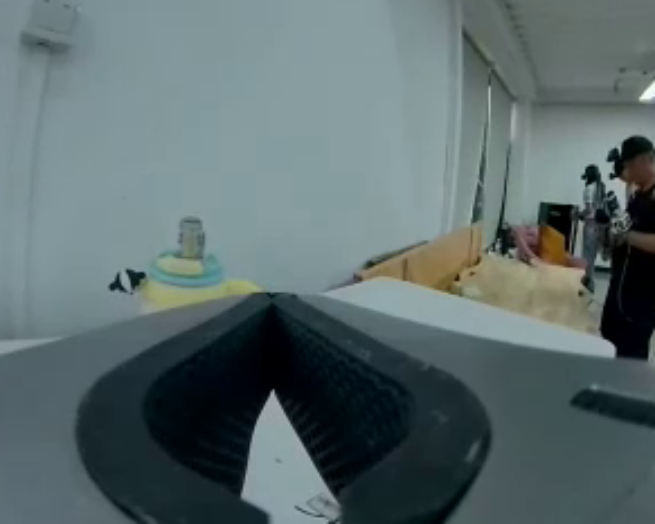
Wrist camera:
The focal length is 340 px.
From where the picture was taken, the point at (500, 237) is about 4.328m away.
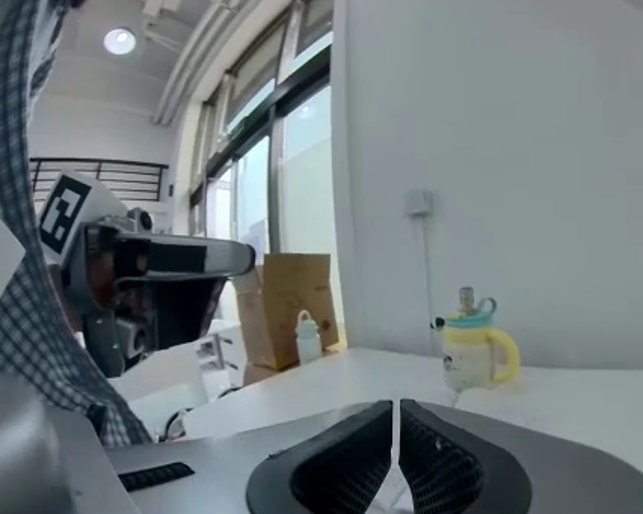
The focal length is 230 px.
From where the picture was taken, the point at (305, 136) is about 1.754m away.
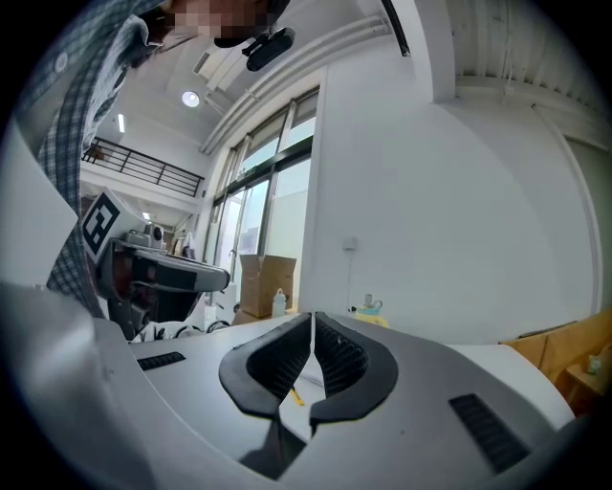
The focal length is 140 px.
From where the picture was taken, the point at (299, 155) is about 1.801m away.
